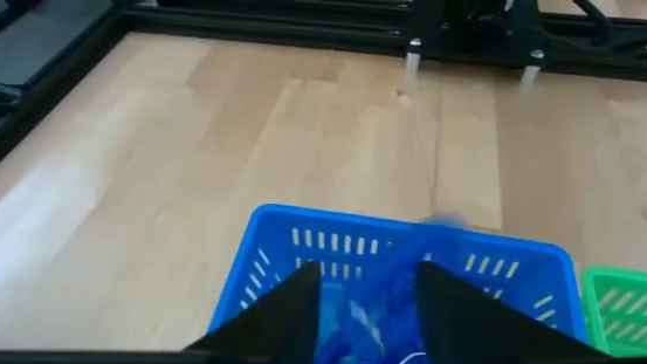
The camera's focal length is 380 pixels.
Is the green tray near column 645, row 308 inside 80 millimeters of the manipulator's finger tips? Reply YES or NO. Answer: NO.
